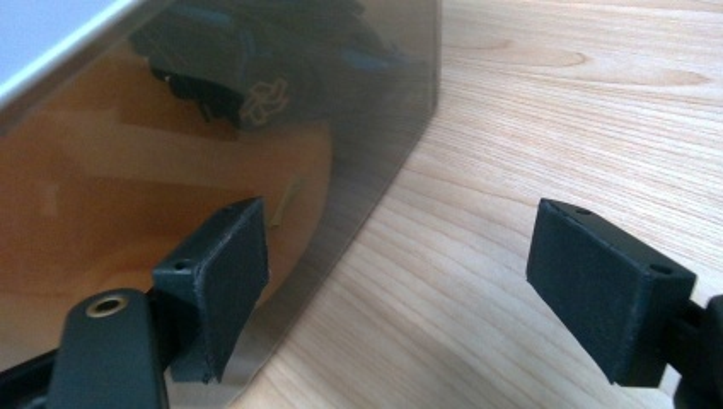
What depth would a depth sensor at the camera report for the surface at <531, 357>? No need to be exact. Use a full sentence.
Relative to the camera, the surface at <531, 357> sits at a depth of 12 cm.

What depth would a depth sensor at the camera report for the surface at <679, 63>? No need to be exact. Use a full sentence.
Relative to the camera, the surface at <679, 63> sits at a depth of 17 cm.

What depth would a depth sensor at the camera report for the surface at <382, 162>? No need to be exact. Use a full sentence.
Relative to the camera, the surface at <382, 162> sits at a depth of 17 cm.

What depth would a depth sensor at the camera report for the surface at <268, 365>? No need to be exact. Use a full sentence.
Relative to the camera, the surface at <268, 365> sits at a depth of 14 cm.

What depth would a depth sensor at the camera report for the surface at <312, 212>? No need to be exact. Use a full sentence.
Relative to the camera, the surface at <312, 212> sits at a depth of 14 cm.

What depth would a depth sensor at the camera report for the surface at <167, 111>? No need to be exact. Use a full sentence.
Relative to the camera, the surface at <167, 111> sits at a depth of 8 cm.

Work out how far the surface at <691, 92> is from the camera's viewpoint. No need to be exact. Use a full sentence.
The surface at <691, 92> lies at roughly 16 cm from the camera.

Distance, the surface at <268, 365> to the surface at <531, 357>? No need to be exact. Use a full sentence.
A string stretched from the surface at <268, 365> to the surface at <531, 357> would measure 10 cm.

